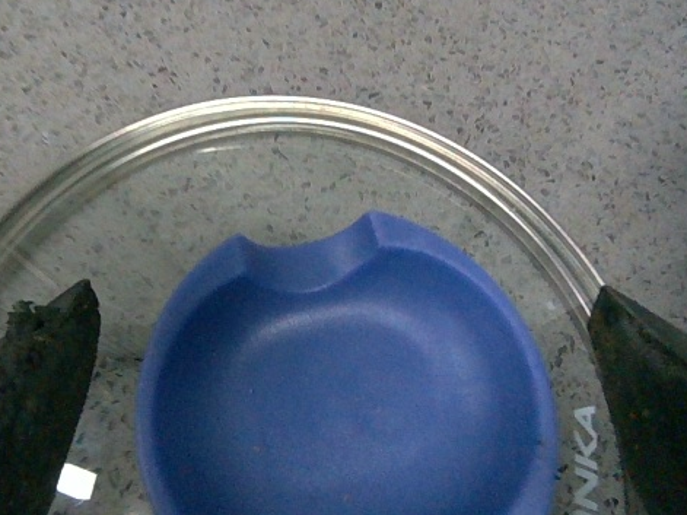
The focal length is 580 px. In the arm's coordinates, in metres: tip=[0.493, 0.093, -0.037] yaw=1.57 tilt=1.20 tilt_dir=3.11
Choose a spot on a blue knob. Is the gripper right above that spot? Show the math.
Blue knob: at (346, 400)
Spot straight below the gripper: (345, 303)
Gap right in the picture ≈ -0.001 m
Gap up in the picture ≈ -0.018 m
Picture right, in the arm's axes = (cos(yaw), sin(yaw)) = (cos(1.57), sin(1.57)) = (0.001, 1.000)
Picture up, in the arm's axes = (-sin(yaw), cos(yaw)) = (-1.000, 0.001)
Move = gap right × picture right + gap up × picture up = -0.001 × (0.001, 1.000) + (-0.018) × (-1.000, 0.001) = (0.018, -0.001) m
New position = tip + move = (0.493, 0.093) + (0.018, -0.001) = (0.511, 0.092) m
Distance to move = √(0.018² + (-0.001)²) = 0.018 m
Lined up (within 0.02 m)? 0.018 < 0.02, so yes
